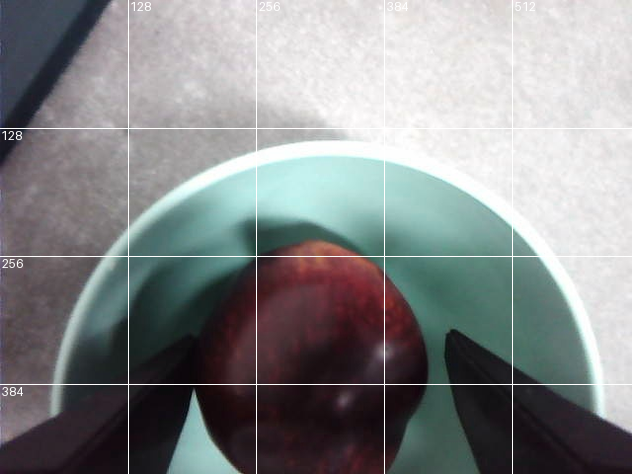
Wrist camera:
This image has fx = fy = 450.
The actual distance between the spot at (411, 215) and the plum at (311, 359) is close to 2.0 in.
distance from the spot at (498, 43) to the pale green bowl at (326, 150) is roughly 4.2 in
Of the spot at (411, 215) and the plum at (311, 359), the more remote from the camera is the spot at (411, 215).
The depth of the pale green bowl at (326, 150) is 3.9 in.
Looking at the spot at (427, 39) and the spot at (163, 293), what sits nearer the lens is the spot at (163, 293).
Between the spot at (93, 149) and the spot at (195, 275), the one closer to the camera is the spot at (195, 275).
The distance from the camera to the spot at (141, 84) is 6.1 in.
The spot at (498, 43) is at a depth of 6.6 in.
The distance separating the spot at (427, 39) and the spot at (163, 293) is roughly 5.0 in.
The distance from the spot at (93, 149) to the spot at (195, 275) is 2.4 in.
